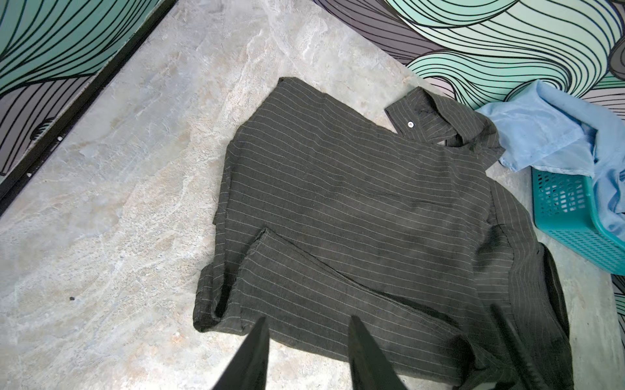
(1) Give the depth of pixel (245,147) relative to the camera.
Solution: roughly 12.4in
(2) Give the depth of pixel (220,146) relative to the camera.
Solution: roughly 11.9in
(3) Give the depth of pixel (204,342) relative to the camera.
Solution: roughly 9.6in
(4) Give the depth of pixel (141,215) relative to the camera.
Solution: roughly 10.0in
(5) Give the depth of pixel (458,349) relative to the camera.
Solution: roughly 12.9in
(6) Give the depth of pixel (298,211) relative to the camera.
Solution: roughly 12.4in
